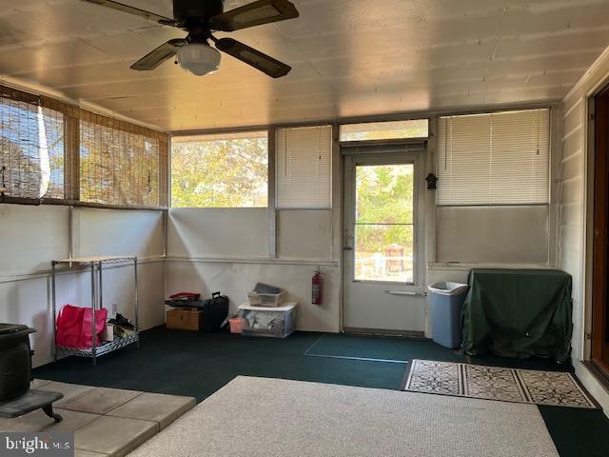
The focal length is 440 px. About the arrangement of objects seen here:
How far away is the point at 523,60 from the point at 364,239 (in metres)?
2.50

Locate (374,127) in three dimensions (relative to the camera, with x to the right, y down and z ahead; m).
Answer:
(0.79, -1.14, 4.97)

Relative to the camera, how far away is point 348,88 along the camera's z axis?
3.84 m

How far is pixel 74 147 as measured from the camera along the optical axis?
4211 mm

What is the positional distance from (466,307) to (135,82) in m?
3.58

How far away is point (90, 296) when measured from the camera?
444 cm

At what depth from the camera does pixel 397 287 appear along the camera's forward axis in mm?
4941

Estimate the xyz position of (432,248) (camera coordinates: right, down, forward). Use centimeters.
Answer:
(137, 22, 472)

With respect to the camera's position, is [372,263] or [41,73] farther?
[372,263]

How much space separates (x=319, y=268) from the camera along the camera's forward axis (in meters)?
5.12

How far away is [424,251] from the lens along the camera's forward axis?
4.85 metres

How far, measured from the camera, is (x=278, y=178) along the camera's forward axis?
5.28 metres

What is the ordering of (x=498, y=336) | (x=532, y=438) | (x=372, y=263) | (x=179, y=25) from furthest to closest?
1. (x=372, y=263)
2. (x=498, y=336)
3. (x=532, y=438)
4. (x=179, y=25)

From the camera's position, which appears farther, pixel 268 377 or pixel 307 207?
pixel 307 207

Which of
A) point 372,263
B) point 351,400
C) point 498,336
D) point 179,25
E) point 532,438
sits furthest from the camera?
point 372,263

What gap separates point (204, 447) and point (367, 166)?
3528mm

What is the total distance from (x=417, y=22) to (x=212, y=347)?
136 inches

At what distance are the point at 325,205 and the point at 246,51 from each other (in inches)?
117

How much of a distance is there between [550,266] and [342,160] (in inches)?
95.7

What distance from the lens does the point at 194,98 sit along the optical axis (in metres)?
4.17

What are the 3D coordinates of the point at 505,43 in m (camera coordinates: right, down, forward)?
(1.31, -1.20, 2.87)

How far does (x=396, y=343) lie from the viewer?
4586 mm
